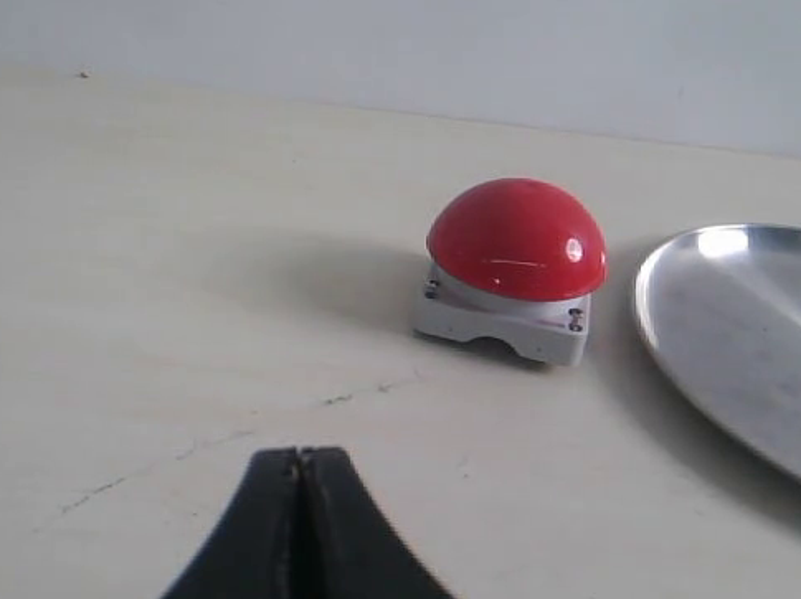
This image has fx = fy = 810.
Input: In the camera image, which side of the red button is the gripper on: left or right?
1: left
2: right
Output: 1
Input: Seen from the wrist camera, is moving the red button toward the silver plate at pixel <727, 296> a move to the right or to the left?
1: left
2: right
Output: 2
